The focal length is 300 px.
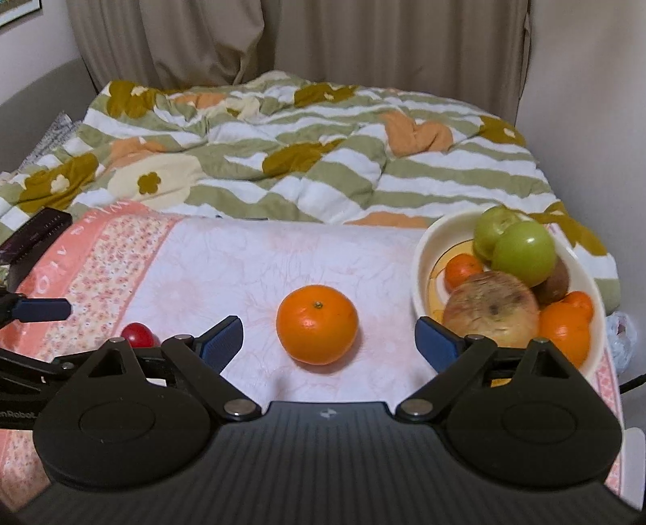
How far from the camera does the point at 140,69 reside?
1.06 m

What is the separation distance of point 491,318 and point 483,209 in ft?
0.46

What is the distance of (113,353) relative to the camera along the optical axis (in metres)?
0.07

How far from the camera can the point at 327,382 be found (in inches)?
8.00

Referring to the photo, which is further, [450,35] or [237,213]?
[450,35]

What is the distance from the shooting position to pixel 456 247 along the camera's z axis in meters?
0.27

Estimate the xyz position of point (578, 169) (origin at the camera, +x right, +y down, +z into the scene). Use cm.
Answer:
(77.6, -25.2, 66.0)

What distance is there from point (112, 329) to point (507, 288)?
0.33 metres

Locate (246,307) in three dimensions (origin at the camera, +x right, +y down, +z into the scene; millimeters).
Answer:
(-68, 47, 246)

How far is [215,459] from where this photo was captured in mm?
41

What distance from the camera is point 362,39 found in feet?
3.38

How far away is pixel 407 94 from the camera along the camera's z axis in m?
1.04

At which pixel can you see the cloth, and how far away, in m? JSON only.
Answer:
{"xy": [242, 275], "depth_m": 0.268}

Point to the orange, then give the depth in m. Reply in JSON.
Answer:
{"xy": [317, 329], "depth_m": 0.192}

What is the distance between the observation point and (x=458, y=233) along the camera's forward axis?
273mm

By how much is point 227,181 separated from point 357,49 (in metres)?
0.88

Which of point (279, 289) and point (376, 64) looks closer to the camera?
point (279, 289)

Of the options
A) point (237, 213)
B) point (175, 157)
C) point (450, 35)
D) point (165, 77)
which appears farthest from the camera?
point (165, 77)

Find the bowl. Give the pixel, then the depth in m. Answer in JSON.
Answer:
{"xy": [424, 259], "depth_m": 0.243}

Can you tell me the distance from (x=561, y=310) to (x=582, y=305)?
0.144ft
